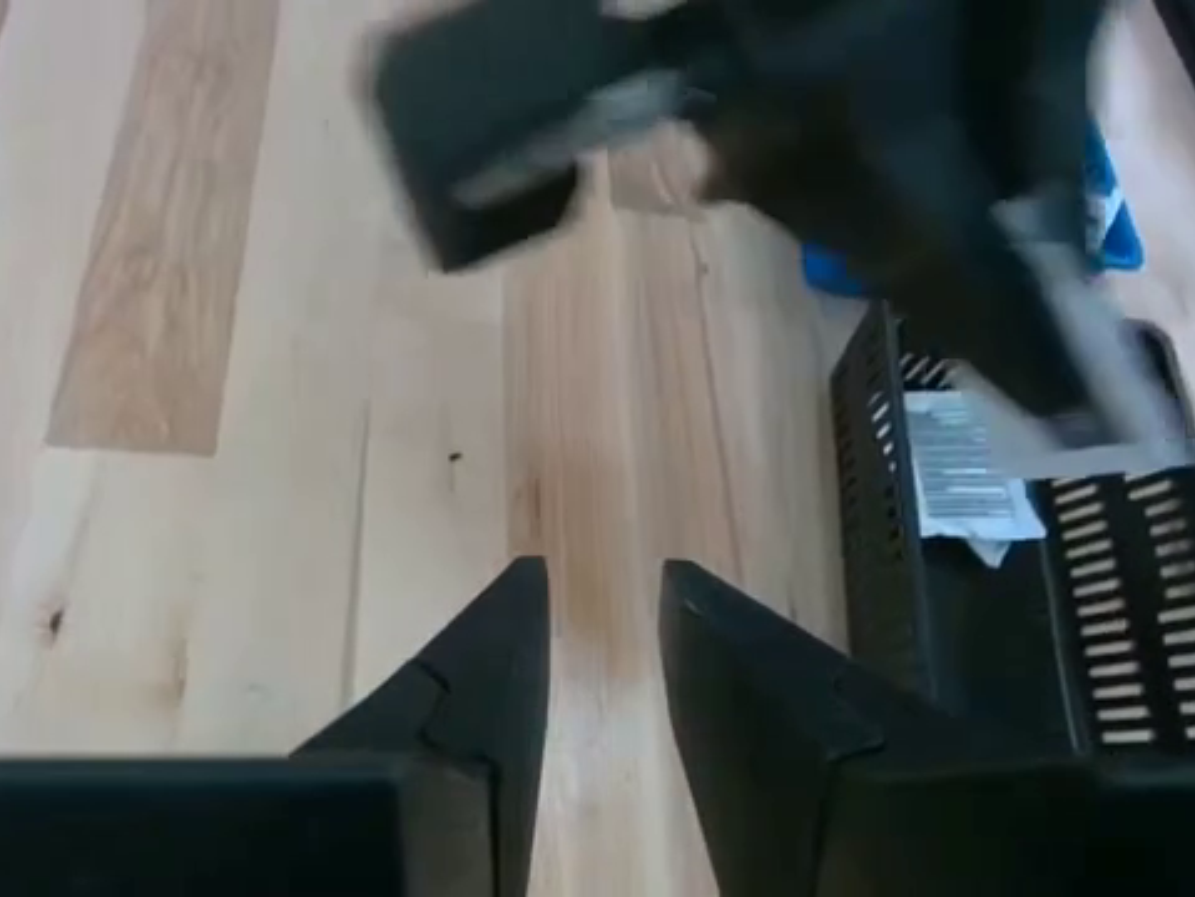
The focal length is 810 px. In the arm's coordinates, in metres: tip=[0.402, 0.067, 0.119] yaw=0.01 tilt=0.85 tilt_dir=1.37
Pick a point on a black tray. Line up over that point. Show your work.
Black tray: at (1084, 646)
Spot straight below the gripper: (466, 722)
Error right in the picture ≈ 0.205 m
Error up in the picture ≈ 0.029 m
Picture right, in the arm's axes = (cos(yaw), sin(yaw)) = (cos(0.01), sin(0.01)) = (1.000, 0.010)
Picture up, in the arm's axes = (-sin(yaw), cos(yaw)) = (-0.010, 1.000)
Move = error right × picture right + error up × picture up = 0.205 × (1.000, 0.010) + 0.029 × (-0.010, 1.000) = (0.205, 0.031) m
Goal = tip + move = (0.402, 0.067) + (0.205, 0.031) = (0.607, 0.098) m
Distance to move = √(0.205² + 0.031²) = 0.207 m
Already lined up (within 0.02 m)? 0.207 ≥ 0.02, so no
